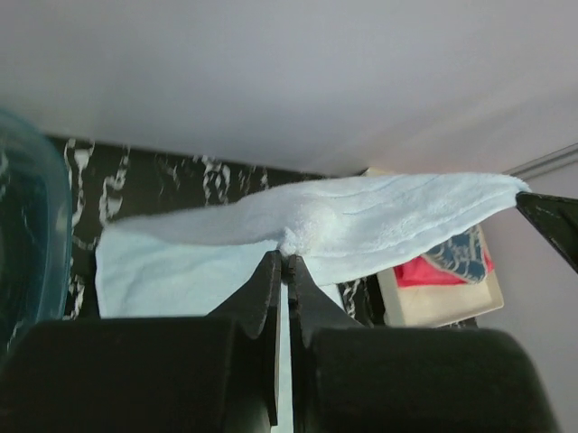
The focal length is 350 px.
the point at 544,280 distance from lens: 29.0 inches
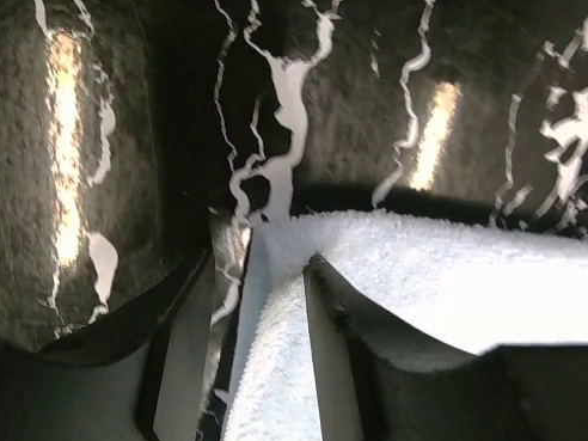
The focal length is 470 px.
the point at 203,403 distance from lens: 7.2 inches
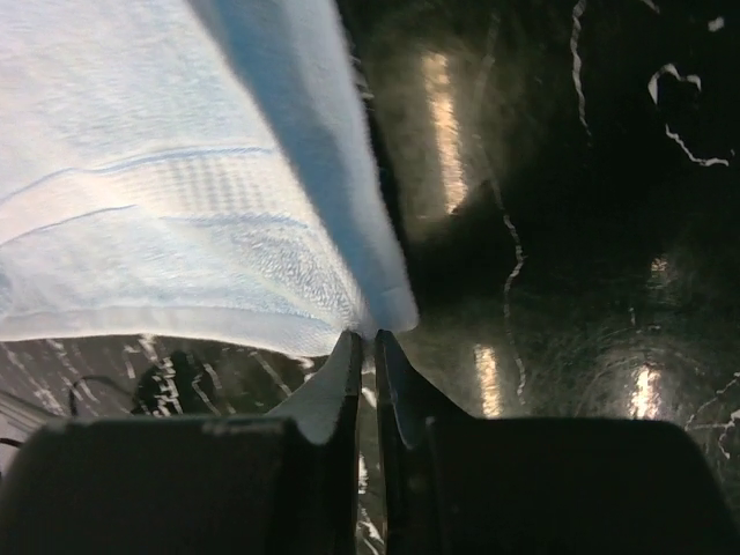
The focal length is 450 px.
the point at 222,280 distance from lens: 7.3 inches
